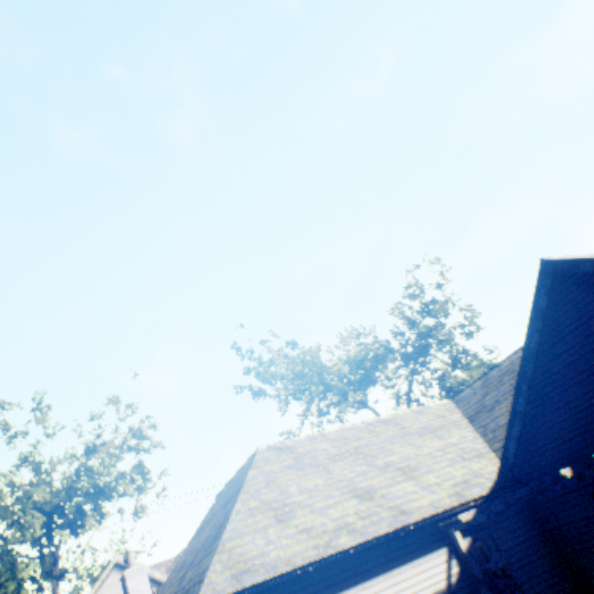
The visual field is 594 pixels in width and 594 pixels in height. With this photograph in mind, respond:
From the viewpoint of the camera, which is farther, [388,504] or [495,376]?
[495,376]

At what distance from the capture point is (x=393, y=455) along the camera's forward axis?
17286mm

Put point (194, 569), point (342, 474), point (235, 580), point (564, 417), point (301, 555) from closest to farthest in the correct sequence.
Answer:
point (235, 580)
point (301, 555)
point (194, 569)
point (564, 417)
point (342, 474)

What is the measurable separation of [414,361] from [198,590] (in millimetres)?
30519

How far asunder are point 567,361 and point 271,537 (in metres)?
8.88

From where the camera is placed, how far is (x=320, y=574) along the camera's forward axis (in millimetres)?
11333

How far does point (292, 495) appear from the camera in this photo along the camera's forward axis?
14456 mm

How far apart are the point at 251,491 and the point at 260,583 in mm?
4305

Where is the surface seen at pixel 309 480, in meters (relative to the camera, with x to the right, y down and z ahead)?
(0.31, 5.77, 15.40)

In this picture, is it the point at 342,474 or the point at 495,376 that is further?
the point at 495,376

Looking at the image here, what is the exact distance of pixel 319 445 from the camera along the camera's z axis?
60.2 ft

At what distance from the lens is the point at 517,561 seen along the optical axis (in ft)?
45.0

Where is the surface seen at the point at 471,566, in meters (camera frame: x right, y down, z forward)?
(4.29, 6.86, 12.86)

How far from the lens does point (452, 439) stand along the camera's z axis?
61.2 feet

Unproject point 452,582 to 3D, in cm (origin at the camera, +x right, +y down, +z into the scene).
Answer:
(376, 714, 1257)

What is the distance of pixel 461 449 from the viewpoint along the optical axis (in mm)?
17715

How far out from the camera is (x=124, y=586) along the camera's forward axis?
1383 centimetres

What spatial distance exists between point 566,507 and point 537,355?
4.15 meters

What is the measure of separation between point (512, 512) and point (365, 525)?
4763 mm

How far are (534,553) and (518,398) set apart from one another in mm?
4193

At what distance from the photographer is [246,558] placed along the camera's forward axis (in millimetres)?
11265

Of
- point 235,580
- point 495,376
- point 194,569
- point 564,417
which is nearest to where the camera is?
point 235,580

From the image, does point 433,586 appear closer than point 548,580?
Yes
